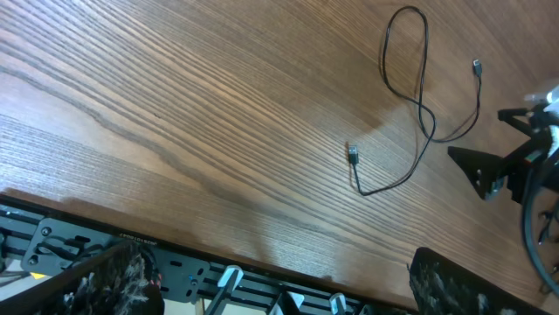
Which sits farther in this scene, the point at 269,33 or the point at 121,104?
the point at 269,33

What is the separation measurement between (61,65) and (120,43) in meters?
0.062

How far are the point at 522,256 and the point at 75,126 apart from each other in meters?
0.923

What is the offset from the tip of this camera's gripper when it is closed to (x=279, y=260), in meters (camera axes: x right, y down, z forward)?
(-0.001, 0.127, 0.352)

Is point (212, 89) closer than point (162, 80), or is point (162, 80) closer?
point (162, 80)

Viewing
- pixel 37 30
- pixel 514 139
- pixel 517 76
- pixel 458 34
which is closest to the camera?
pixel 37 30

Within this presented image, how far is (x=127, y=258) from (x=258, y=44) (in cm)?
31.1

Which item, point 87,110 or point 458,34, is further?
point 458,34

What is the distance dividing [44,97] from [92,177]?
0.316ft

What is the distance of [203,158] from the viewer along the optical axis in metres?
0.363

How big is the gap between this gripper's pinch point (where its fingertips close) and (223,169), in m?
0.291

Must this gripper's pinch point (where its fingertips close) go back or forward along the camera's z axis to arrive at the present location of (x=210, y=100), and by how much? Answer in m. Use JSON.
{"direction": "forward", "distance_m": 0.251}

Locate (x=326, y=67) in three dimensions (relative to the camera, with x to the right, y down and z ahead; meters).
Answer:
(0.062, -0.122, 0.384)

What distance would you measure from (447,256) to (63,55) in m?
0.710

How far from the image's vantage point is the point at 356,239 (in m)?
0.486

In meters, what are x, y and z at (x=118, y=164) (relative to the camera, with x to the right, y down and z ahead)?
(-0.191, 0.008, 0.333)

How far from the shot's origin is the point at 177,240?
384 millimetres

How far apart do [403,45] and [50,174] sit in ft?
1.596

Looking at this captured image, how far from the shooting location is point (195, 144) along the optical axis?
1.167 ft

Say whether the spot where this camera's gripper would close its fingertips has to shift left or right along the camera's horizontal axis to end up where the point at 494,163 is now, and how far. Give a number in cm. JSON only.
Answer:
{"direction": "right", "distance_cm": 24.8}

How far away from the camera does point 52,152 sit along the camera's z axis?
1.012 ft

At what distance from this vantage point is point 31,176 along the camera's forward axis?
0.308 meters

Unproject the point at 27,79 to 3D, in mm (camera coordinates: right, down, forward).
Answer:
(-256, -80, 284)

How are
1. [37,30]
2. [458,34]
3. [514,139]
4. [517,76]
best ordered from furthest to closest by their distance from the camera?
[514,139] > [517,76] > [458,34] > [37,30]

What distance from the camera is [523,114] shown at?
371mm

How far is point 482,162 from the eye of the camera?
1.106ft

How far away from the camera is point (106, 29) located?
293mm
